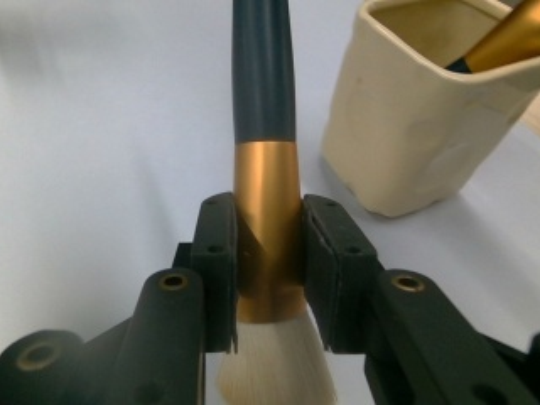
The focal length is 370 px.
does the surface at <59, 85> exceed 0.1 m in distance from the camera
Yes.

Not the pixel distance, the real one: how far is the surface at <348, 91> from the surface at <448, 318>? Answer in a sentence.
My estimate is 0.178 m.

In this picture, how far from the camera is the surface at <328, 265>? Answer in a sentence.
The surface at <328, 265> sits about 0.074 m away.

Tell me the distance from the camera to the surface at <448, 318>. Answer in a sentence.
It's 0.061 m away.

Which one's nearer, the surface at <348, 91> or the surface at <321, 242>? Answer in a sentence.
That's the surface at <321, 242>.

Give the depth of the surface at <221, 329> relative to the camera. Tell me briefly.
0.072 m.

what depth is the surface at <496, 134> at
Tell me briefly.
Estimated at 0.210 m.

